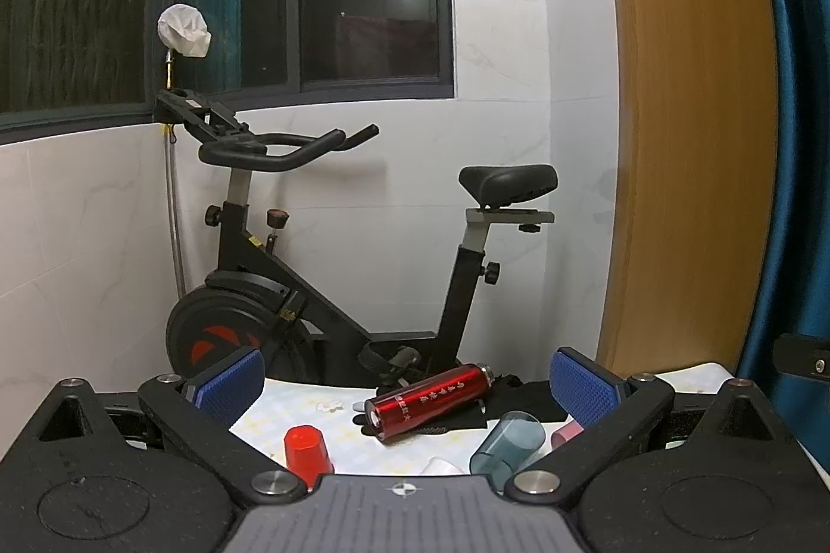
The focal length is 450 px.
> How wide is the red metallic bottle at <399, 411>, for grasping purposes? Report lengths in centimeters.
I'd estimate 5.7 centimeters.
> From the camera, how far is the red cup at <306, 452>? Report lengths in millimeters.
About 484 millimeters.
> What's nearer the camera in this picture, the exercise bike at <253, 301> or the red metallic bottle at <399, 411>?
That's the red metallic bottle.
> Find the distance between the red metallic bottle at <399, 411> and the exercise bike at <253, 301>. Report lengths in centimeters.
approx 61.9 centimeters
